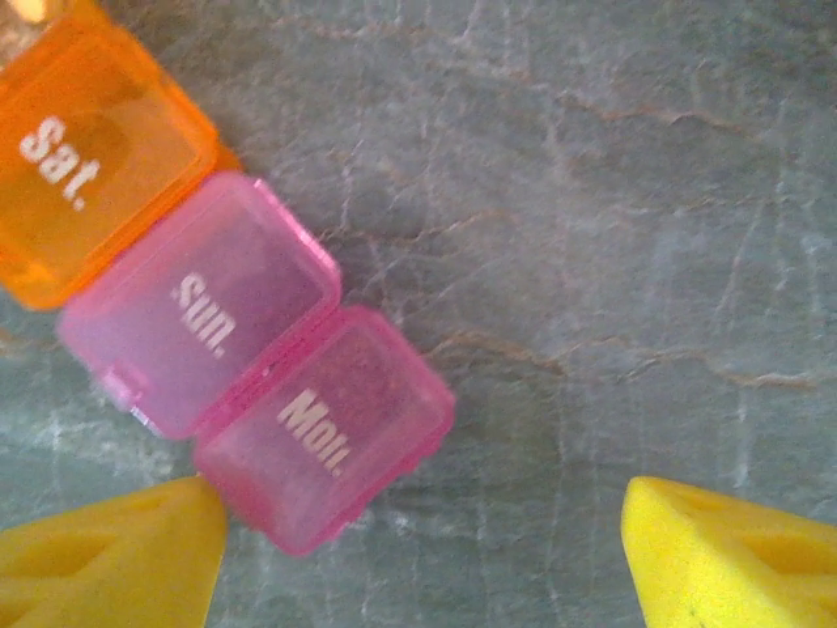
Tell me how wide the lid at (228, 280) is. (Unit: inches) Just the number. 1.0
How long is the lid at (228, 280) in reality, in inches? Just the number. 1.6
